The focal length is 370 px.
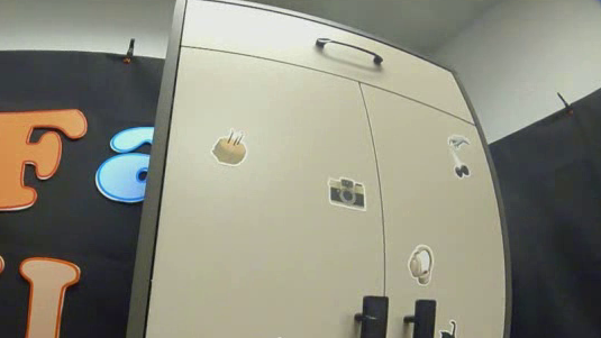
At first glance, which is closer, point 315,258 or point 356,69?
point 315,258

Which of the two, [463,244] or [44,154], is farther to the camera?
[44,154]

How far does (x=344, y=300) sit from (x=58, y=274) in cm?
57.1

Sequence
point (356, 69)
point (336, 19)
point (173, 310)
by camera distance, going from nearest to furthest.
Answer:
1. point (173, 310)
2. point (356, 69)
3. point (336, 19)

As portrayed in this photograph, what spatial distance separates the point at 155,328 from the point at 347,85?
428 mm

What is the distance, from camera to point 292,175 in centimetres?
39.2

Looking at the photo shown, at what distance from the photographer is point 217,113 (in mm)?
397

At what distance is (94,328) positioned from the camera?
555mm

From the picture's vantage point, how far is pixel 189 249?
0.308m

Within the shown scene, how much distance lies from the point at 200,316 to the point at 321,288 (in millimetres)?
126

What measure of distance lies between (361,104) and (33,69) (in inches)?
33.09

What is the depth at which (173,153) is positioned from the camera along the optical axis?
351 mm

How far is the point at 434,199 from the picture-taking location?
477mm

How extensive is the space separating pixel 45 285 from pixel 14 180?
0.284m

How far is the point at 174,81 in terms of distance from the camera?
405 mm

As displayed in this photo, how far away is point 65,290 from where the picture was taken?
55.6cm

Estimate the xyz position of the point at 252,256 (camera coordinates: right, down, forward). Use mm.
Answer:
(-44, 94, 330)

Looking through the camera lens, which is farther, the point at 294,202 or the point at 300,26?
the point at 300,26

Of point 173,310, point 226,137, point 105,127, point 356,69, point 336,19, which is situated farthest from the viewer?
point 336,19

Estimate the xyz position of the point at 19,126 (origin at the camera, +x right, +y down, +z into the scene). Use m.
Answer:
(-0.631, -0.154, 0.656)

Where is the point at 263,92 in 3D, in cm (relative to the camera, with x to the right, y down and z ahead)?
(-4.0, -10.7, 43.9)

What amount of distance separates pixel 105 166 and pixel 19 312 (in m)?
0.415

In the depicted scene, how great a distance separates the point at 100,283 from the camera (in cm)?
60.0
